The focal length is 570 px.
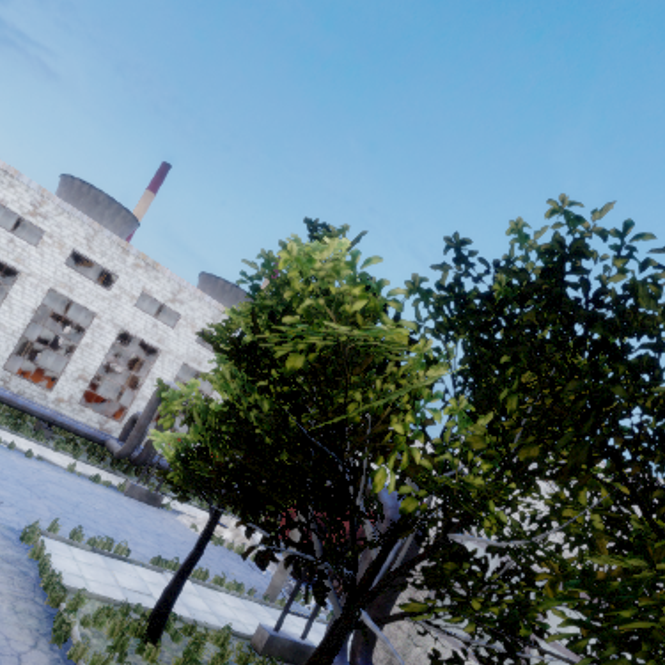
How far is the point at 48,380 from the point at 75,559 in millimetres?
22759

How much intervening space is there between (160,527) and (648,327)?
20.6 meters

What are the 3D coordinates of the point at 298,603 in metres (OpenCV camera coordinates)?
(-1.34, 10.39, 20.89)

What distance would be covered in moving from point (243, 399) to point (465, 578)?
3.66m

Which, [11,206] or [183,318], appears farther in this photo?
[183,318]

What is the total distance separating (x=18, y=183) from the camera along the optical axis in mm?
29256

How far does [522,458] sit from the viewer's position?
18.5ft

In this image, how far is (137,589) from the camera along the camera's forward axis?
45.5 feet

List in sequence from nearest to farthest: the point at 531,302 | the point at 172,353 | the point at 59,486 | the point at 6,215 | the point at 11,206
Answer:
the point at 531,302
the point at 59,486
the point at 11,206
the point at 172,353
the point at 6,215

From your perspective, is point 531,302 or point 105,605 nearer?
point 531,302

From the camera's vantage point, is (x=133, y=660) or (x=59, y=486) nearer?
(x=133, y=660)

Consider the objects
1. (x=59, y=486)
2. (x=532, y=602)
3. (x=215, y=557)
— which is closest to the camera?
(x=532, y=602)

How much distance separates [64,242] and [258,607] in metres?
22.7

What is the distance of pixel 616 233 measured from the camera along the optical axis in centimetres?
566

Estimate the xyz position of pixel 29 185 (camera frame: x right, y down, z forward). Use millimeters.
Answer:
(-16023, -7655, 29307)

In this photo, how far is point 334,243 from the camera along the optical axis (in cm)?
618

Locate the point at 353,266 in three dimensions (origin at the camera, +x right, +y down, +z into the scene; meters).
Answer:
(0.20, -0.68, 6.19)

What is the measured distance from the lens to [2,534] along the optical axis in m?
12.9

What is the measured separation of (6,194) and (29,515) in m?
20.3

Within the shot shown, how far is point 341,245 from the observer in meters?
12.2

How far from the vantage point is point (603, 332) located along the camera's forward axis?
4.72m

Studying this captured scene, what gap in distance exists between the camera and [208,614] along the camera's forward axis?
1488cm

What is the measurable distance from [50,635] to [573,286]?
33.9 feet
